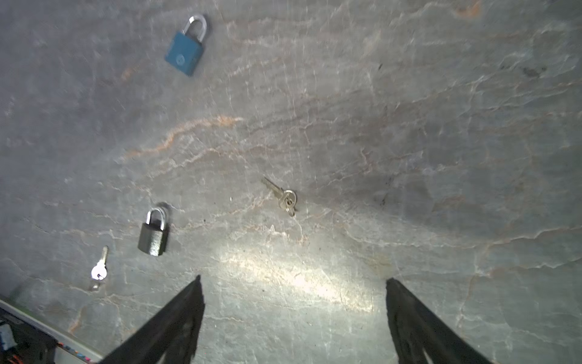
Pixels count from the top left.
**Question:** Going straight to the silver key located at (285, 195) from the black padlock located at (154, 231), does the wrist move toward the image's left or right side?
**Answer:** right

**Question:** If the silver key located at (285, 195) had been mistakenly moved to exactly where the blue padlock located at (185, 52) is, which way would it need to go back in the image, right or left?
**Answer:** right

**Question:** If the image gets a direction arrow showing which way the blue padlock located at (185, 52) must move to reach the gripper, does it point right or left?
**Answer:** right

